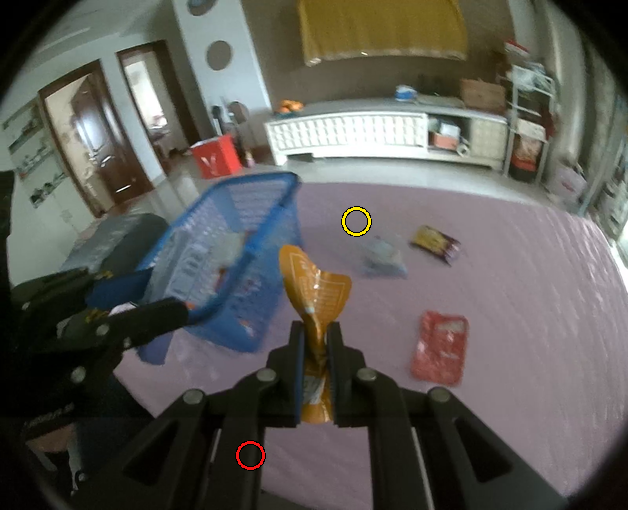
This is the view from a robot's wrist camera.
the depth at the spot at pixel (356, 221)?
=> 0.435 m
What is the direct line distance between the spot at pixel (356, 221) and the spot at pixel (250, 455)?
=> 0.424 m
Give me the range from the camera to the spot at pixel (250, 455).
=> 0.043 m
